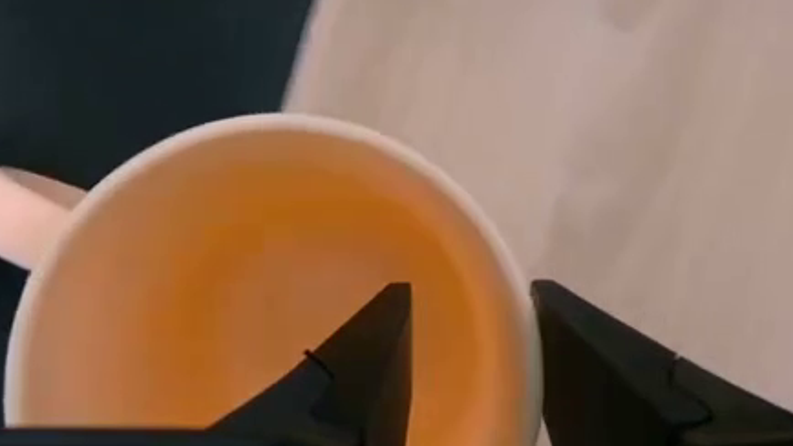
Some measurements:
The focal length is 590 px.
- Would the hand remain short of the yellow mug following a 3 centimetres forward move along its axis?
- nope
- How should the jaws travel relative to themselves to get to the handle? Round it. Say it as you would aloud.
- left by nine centimetres, up by two centimetres, forward by one centimetre
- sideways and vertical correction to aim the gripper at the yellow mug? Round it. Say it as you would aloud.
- left by five centimetres, up by zero centimetres
